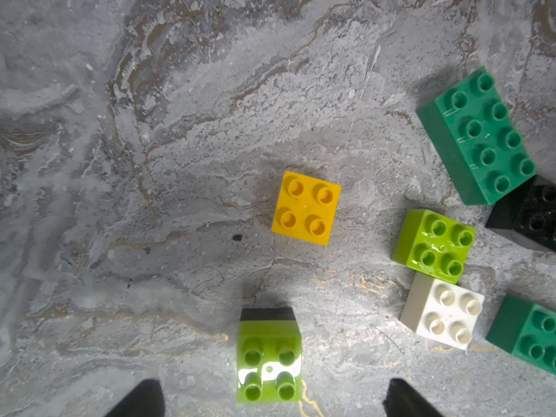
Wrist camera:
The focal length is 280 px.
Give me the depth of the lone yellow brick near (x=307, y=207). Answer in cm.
15 cm
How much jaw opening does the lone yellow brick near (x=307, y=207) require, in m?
0.03 m
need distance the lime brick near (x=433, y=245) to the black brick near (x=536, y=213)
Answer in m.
0.06 m
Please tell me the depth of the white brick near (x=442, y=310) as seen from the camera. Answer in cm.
16 cm
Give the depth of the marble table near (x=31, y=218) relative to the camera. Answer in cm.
16 cm
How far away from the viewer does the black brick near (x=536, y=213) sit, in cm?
16 cm
